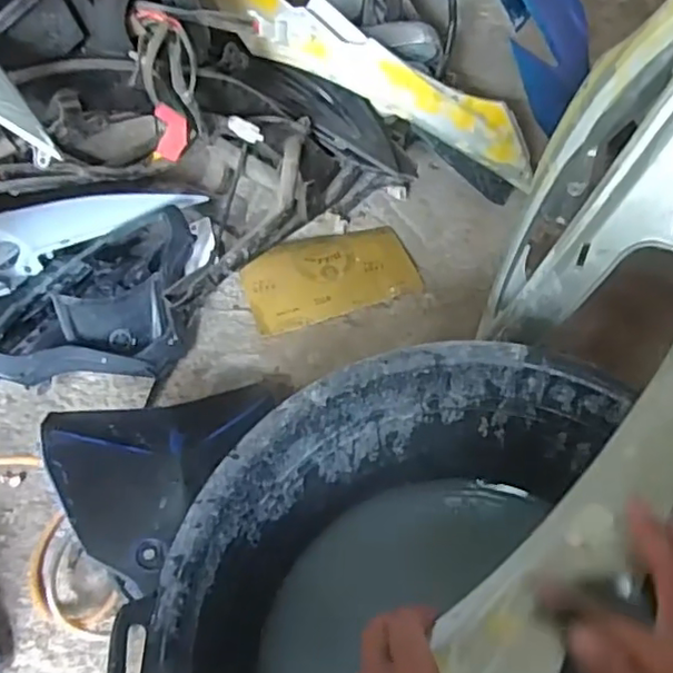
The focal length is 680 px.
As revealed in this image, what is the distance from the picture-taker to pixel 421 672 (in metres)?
0.317

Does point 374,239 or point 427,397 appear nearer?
point 427,397

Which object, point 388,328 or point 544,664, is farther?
point 388,328

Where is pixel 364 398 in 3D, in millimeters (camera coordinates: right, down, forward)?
(28, 54, 591)

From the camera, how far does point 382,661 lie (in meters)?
0.331

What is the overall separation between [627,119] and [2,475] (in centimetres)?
74.6

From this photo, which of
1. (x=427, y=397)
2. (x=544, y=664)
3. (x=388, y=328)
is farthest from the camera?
(x=388, y=328)

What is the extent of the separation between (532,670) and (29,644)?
0.515 m

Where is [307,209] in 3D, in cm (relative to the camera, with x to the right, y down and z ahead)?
(-2.9, -14.9, 80.1)

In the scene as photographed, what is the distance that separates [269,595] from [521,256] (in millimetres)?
425

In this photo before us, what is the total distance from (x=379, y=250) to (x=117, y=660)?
62.2 centimetres

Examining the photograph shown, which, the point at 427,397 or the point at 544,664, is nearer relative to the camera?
the point at 544,664

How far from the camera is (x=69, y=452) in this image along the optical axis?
660 mm

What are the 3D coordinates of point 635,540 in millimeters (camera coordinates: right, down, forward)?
(177, 119, 382)

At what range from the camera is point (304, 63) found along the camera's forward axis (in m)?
0.870

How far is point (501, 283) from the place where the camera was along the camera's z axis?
736 millimetres

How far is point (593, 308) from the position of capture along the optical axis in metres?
0.774

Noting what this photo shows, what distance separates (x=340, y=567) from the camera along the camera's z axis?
1.865 feet

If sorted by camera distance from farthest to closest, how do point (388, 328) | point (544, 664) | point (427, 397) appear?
1. point (388, 328)
2. point (427, 397)
3. point (544, 664)

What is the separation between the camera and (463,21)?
1256 mm

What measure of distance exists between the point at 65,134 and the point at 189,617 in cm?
40.8

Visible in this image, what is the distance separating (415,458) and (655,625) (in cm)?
31.2

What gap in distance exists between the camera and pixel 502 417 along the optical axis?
0.606 meters
